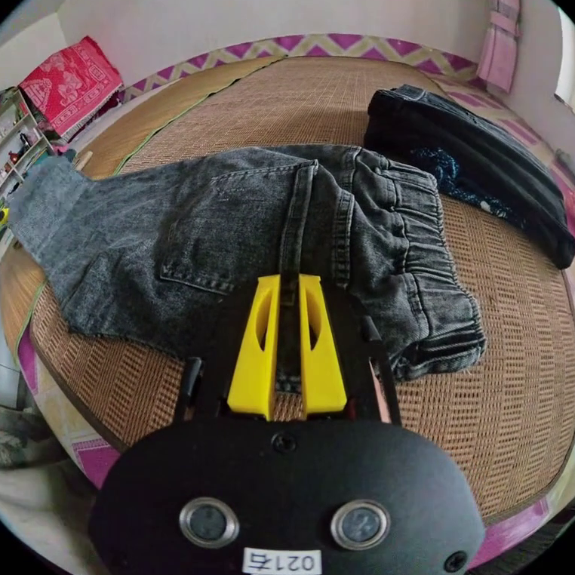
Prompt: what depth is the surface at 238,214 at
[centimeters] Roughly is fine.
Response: approximately 30 cm

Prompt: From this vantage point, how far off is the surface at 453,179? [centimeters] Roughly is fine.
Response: approximately 30 cm

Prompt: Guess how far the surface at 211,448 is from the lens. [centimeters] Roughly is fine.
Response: approximately 8 cm

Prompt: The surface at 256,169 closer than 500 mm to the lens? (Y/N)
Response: Y

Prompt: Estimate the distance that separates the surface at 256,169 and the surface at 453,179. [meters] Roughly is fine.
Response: approximately 0.38 m

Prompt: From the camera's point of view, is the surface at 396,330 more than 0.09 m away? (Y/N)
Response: Y

